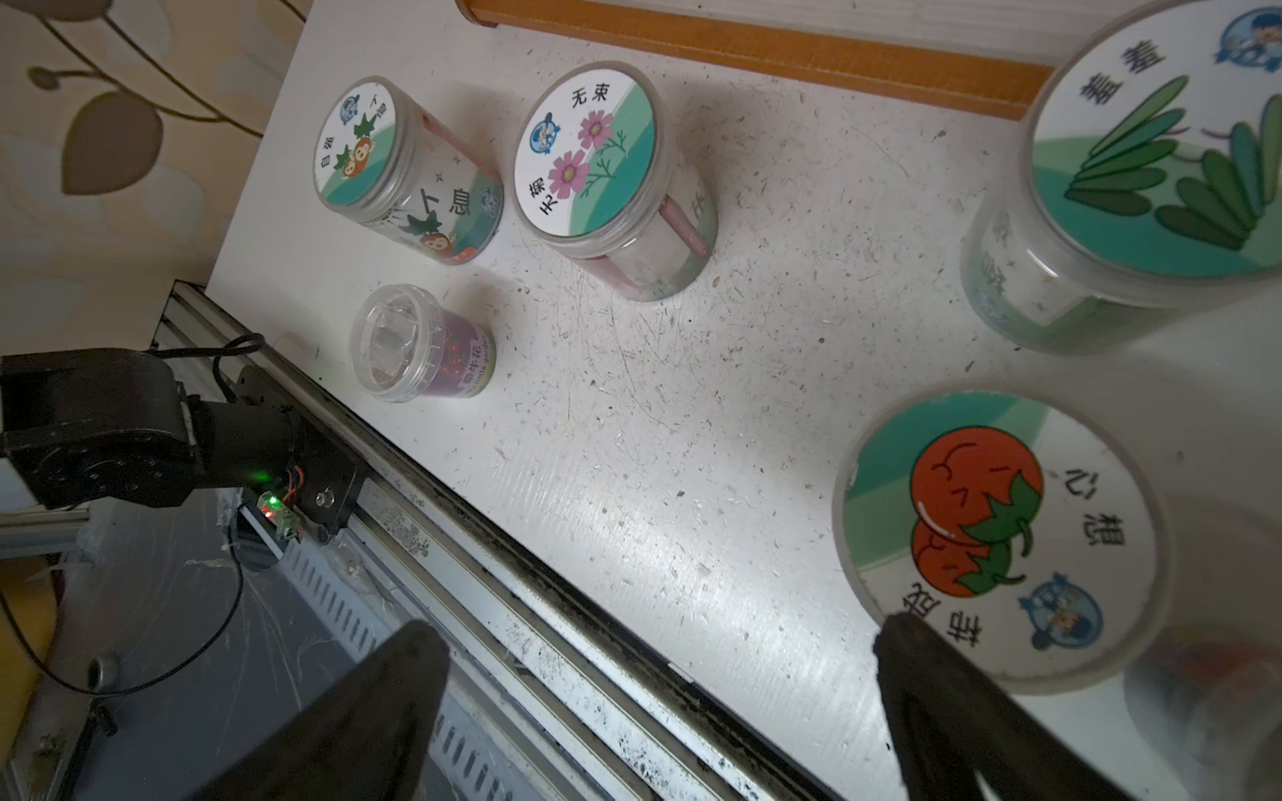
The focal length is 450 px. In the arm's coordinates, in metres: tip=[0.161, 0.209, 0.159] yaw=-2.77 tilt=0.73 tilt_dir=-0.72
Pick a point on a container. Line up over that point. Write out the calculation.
Container: at (611, 193)
Going straight down, the gripper lands at: (766, 546)
Error right in the picture ≈ -0.048 m
Error up in the picture ≈ 0.147 m
Picture right, in the arm's axes = (cos(yaw), sin(yaw)) = (cos(-2.77), sin(-2.77)) = (-0.932, -0.363)
Picture up, in the arm's axes = (-sin(yaw), cos(yaw)) = (0.363, -0.932)
Move = error right × picture right + error up × picture up = -0.048 × (-0.932, -0.363) + 0.147 × (0.363, -0.932) = (0.098, -0.120) m
Goal = tip + move = (0.161, 0.209) + (0.098, -0.120) = (0.259, 0.089) m
Distance to move = √(0.098² + (-0.120)²) = 0.155 m
Lined up before the move (within 0.02 m)? 0.155 ≥ 0.02, so no
